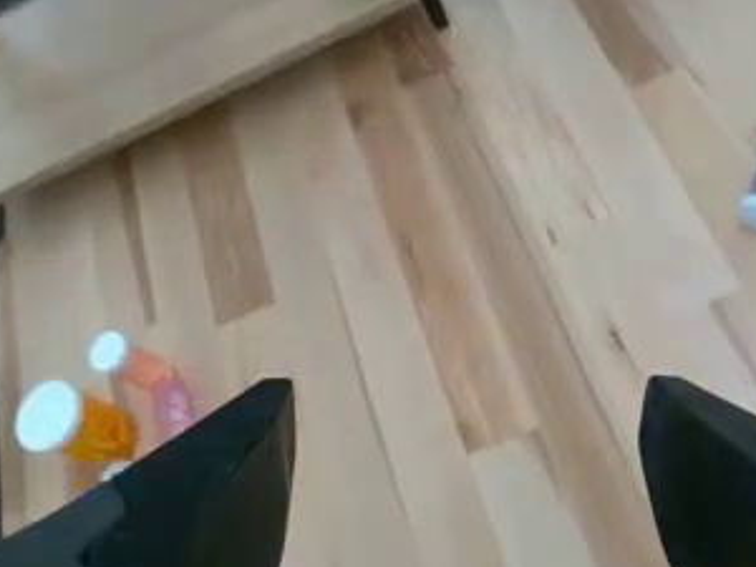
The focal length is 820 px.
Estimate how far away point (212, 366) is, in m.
0.544
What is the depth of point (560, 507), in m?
0.430
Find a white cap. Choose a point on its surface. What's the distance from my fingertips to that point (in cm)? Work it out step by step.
Where the fingertips would meet: pixel (470, 414), depth ≈ 10.9 cm
White cap: pixel (51, 406), depth ≈ 49.1 cm
Ahead = object depth - fingertip depth = 49.1 - 10.9 = 38.2 cm
Right of the fingertips ≈ -21.6 cm
Down from the fingertips ≈ 6.1 cm
Straight-line distance = √(ahead² + right² + down²) = √(38.2² + (-21.6)² + 6.1²) = 44.3 cm
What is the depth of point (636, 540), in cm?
41.1
